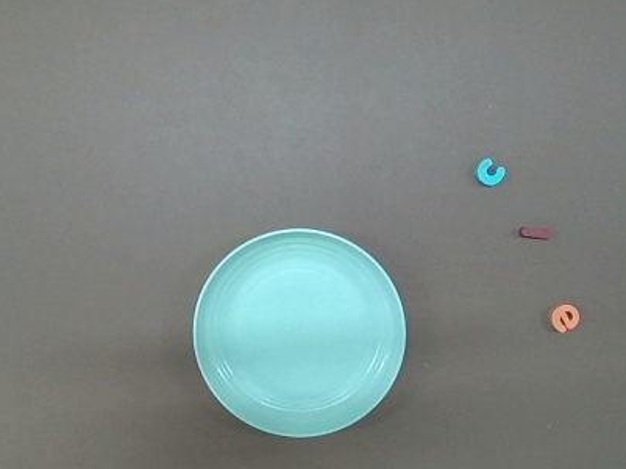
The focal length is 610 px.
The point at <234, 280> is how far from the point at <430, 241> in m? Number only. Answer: 0.187
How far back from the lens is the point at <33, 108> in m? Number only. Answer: 0.560
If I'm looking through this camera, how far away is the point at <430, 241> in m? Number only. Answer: 0.585
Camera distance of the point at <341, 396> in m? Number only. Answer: 0.576
